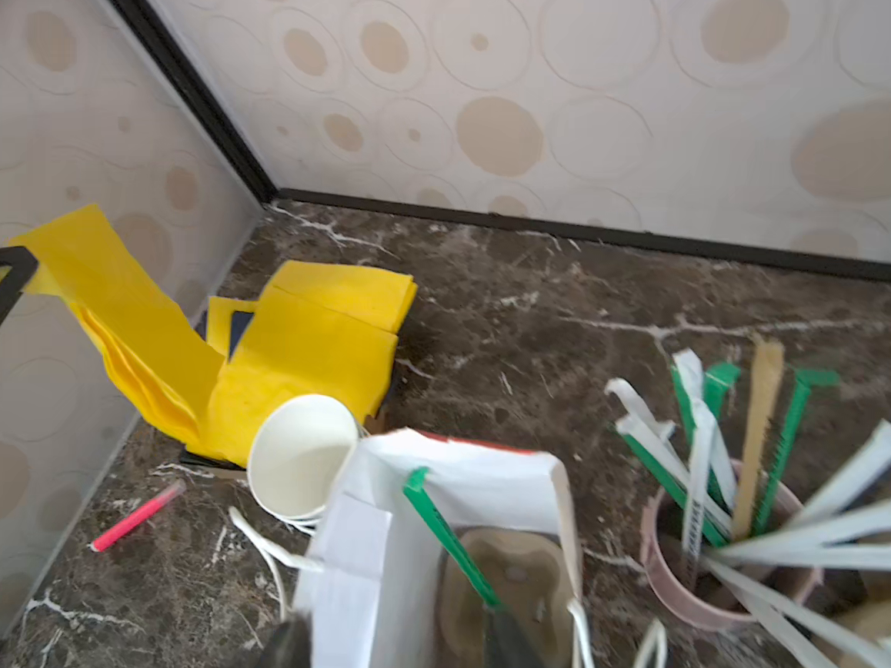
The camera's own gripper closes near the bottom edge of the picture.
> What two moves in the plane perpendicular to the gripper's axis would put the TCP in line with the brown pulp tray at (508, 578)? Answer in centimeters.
Right 9.8 cm and down 28.2 cm
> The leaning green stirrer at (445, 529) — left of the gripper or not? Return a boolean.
False
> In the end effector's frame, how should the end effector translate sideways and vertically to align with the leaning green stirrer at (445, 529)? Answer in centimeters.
Right 3.4 cm and down 17.8 cm
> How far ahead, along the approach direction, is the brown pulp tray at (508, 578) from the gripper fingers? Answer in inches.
10.3 in
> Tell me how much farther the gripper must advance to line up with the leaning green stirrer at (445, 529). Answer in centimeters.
20.8 cm
